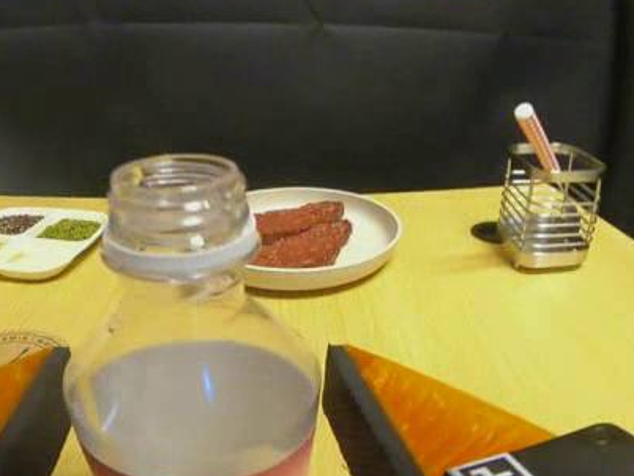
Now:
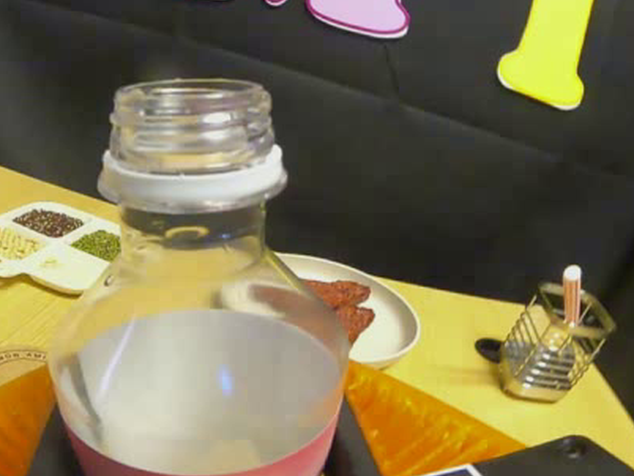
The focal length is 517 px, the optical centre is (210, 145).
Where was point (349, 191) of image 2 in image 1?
[298, 121]
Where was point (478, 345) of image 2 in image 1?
[474, 231]
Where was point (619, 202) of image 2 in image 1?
[580, 71]
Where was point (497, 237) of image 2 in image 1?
[466, 130]
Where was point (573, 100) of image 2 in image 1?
out of view
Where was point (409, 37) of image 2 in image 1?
out of view
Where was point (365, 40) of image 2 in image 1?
out of view
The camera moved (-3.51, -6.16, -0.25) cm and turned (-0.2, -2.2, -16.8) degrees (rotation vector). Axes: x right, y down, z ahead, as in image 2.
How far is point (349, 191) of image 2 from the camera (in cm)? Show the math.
Same point in image 1: (298, 121)
Lens distortion: too large to triangulate
Estimated depth ~ 69.4 cm
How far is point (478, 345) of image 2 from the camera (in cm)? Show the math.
Same point in image 1: (474, 231)
Lens distortion: too large to triangulate
Estimated depth ~ 41.9 cm
